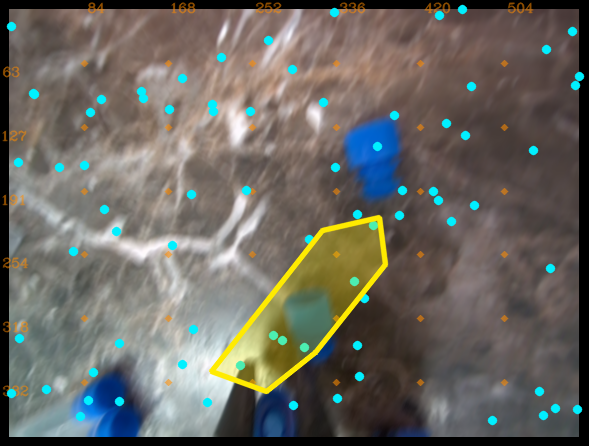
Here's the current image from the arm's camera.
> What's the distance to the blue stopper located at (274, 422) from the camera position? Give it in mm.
about 77 mm
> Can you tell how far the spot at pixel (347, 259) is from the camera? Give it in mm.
about 95 mm
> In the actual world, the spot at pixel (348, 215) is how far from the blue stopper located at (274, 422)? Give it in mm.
about 67 mm
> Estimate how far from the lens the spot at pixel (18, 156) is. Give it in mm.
about 126 mm
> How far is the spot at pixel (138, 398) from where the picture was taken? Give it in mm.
about 116 mm
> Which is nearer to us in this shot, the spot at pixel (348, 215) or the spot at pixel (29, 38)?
the spot at pixel (348, 215)
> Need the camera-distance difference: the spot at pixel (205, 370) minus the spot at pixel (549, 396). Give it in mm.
about 23 mm
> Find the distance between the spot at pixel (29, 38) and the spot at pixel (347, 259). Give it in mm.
about 188 mm
